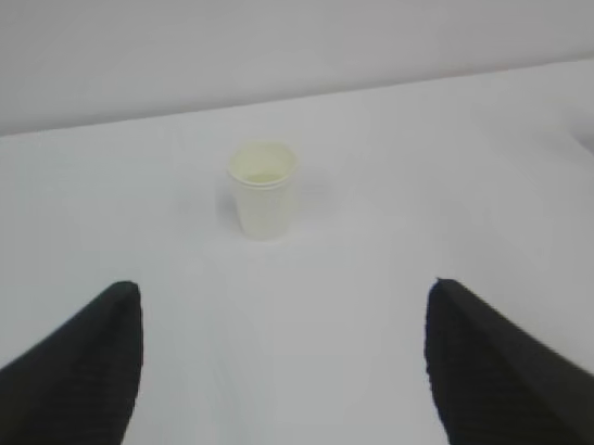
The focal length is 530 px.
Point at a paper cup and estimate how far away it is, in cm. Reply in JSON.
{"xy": [263, 166], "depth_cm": 54.6}
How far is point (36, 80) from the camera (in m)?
0.71
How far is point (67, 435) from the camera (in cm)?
8.1
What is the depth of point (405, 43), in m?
0.78
